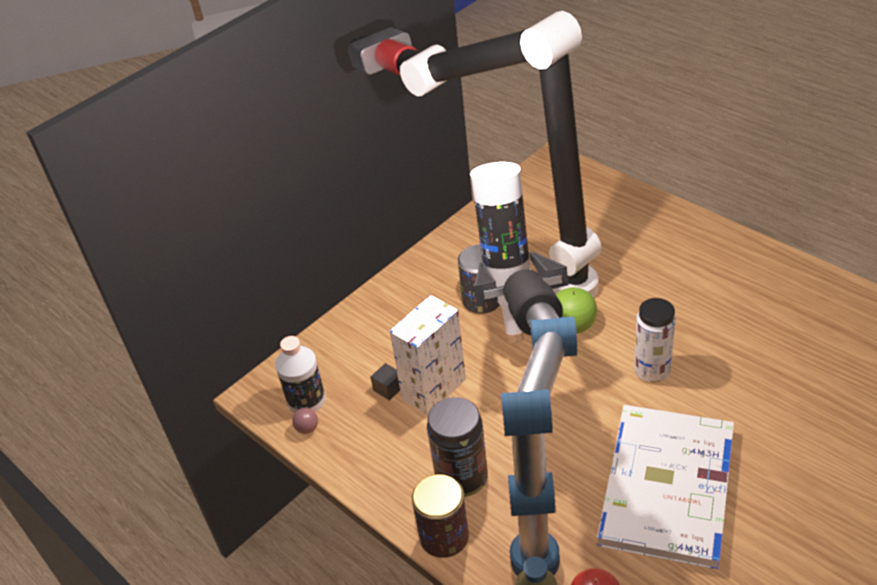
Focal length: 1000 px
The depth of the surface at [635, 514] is 1.45 m.
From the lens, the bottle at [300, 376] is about 1.61 m away.
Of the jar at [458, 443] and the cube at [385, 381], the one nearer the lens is the jar.
